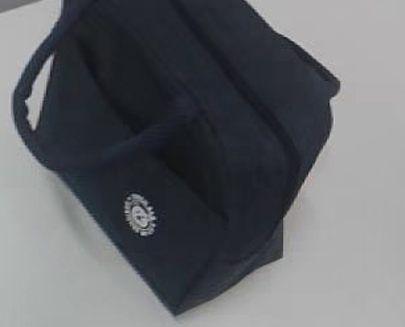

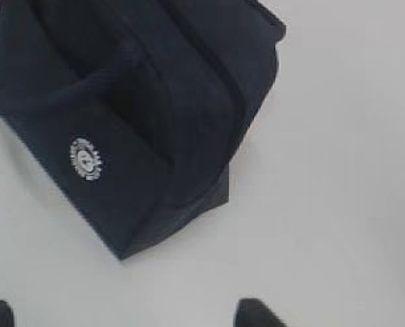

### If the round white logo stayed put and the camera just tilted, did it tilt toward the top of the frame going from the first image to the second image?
no

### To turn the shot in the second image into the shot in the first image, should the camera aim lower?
no

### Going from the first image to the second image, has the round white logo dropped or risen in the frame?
risen

